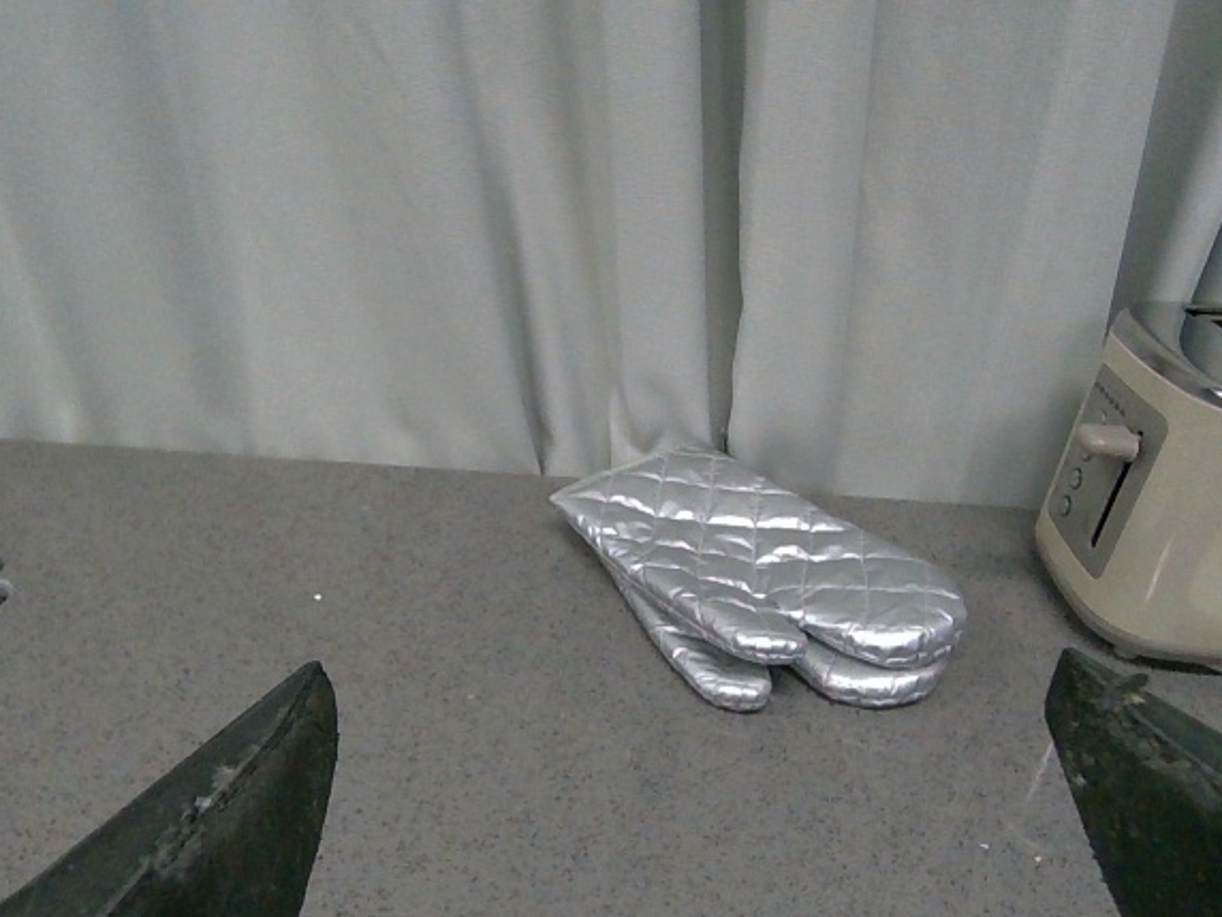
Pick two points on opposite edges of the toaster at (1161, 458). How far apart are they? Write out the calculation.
True size ≈ 22.5 cm
Endpoints: (1161, 304), (1161, 657)
Size in pixels = 657 - 304 = 353 px
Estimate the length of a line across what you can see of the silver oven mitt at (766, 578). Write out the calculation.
True size ≈ 27.0 cm
Endpoints: (582, 481), (930, 664)
Size in pixels = √((930 - 582)² + (664 - 481)²) = 393 px
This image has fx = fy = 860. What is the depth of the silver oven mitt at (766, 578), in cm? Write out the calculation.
Distance = focal length · true size / size in pixels = 860 · 27.0 / 393 = 59.1 cm
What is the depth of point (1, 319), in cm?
67.5
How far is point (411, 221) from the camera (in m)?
0.604
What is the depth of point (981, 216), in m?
0.565
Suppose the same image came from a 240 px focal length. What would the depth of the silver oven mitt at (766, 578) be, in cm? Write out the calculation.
Distance = focal length · true size / size in pixels = 240 · 27.0 / 393 = 16.5 cm
